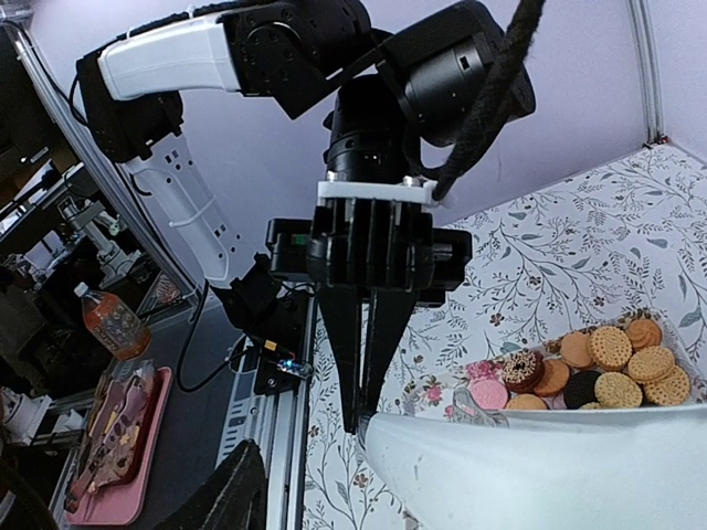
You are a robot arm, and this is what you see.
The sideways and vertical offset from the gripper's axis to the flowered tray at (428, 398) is 7.8 cm right and 20.5 cm down.
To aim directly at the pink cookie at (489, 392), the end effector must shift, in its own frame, down.
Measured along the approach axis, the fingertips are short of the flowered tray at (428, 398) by 22.0 cm.
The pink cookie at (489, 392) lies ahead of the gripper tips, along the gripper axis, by 19.4 cm.
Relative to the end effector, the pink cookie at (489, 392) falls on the right.
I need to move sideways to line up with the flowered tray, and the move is 7.8 cm right.
